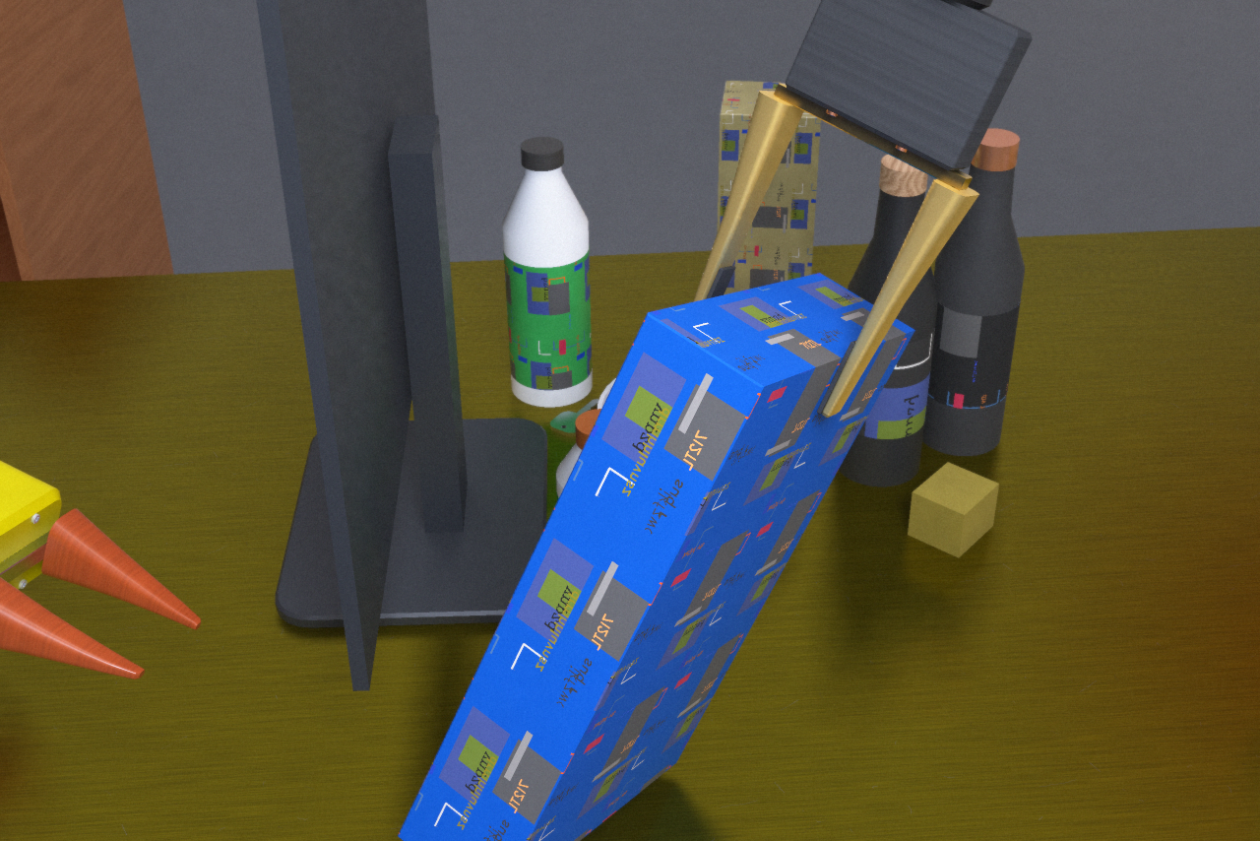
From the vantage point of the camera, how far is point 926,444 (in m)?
1.153

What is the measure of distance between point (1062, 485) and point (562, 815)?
523mm

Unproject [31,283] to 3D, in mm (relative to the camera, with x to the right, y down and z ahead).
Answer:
(-512, -117, 1368)

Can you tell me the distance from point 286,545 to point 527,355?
237 mm

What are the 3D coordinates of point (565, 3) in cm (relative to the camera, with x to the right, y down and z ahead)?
(-16.7, -107.7, 413.3)

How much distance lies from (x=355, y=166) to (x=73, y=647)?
264mm

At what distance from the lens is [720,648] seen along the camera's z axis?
813 millimetres

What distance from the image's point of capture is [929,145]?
654mm

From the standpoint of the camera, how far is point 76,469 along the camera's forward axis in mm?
1137

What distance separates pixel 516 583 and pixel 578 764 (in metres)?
0.319

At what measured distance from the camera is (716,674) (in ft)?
2.757

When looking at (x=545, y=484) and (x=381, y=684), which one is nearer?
(x=381, y=684)

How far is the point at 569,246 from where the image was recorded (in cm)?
113.1

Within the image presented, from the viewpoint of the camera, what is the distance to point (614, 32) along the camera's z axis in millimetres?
3949

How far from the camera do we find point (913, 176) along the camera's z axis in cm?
99.8

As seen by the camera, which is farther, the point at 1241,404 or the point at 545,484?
the point at 1241,404

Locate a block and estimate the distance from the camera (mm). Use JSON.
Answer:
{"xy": [953, 509], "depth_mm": 1030}

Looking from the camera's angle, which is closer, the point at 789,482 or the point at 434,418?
the point at 789,482
